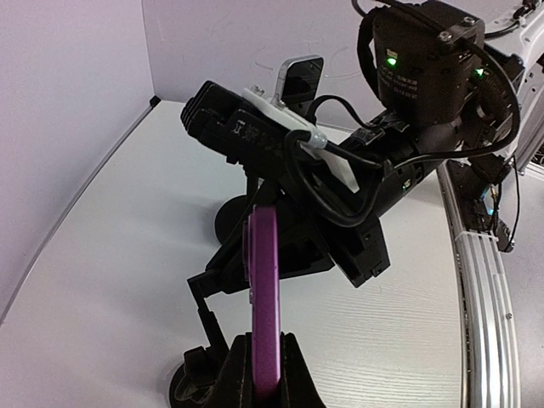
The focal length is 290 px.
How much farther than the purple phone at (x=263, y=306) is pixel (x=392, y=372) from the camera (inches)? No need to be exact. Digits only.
9
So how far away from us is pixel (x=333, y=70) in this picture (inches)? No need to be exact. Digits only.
23
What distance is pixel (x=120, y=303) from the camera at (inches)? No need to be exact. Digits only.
14
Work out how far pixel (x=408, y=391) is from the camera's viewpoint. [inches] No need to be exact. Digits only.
12
